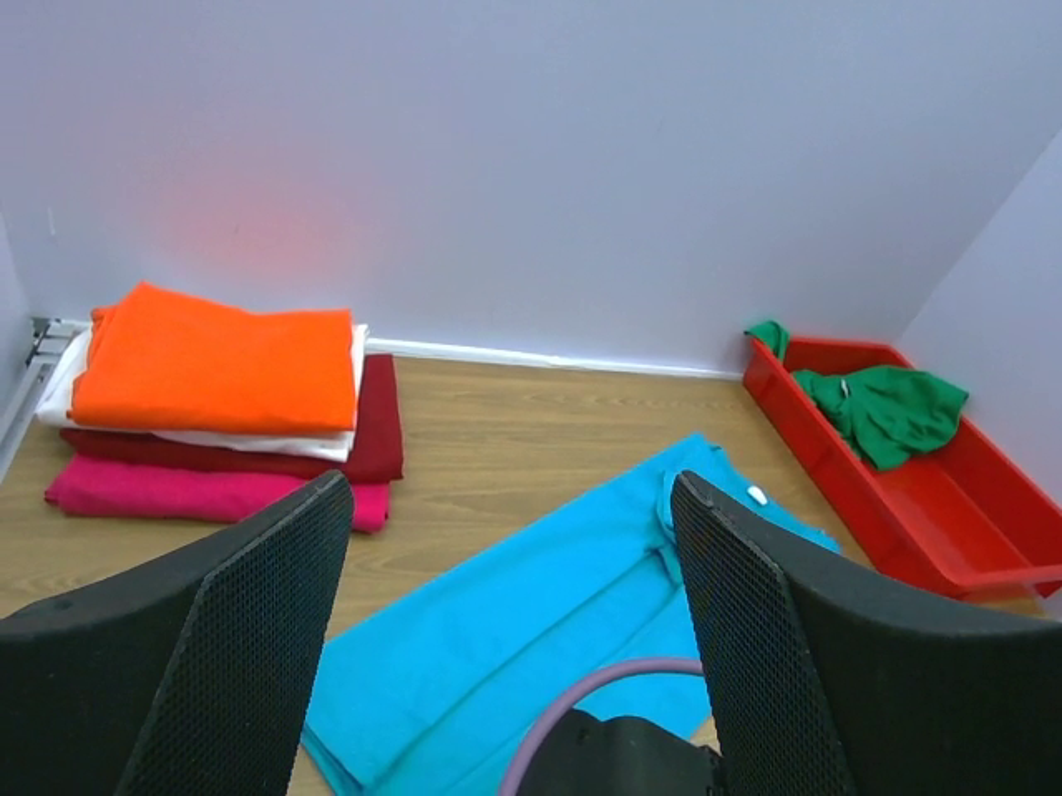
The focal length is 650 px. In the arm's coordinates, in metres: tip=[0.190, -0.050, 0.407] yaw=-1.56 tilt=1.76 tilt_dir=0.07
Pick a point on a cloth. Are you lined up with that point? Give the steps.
Cloth: pixel (428, 692)
Spot straight below the gripper: below the image
Error right in the image ≈ 0.028 m
Error up in the image ≈ 0.149 m
Image right, in the arm's axes = (cos(yaw), sin(yaw)) = (cos(-1.56), sin(-1.56)) = (0.011, -1.000)
Image up, in the arm's axes = (-sin(yaw), cos(yaw)) = (1.000, 0.011)
Move = error right * image right + error up * image up = 0.028 * (0.011, -1.000) + 0.149 * (1.000, 0.011) = (0.149, -0.026) m
Goal = tip + move = (0.190, -0.050) + (0.149, -0.026) = (0.339, -0.076) m
Length of the move = sqrt(0.149^2 + (-0.026)^2) = 0.151 m
Lined up (within 0.02 m)? 0.151 >= 0.02, so no
